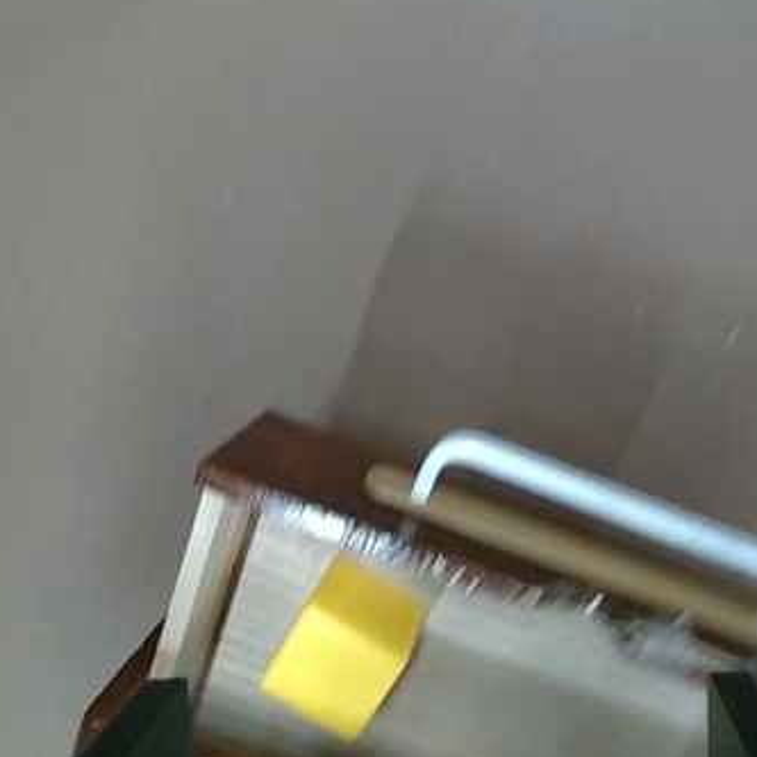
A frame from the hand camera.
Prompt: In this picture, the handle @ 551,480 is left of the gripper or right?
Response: right

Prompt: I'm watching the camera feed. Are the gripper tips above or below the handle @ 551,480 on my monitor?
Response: below

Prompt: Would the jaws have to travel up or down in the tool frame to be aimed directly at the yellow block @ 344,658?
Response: down

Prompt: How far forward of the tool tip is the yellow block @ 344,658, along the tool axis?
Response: 20.5 centimeters

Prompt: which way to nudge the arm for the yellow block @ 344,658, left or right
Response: left

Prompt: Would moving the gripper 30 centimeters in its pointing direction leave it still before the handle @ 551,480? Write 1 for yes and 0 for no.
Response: 0

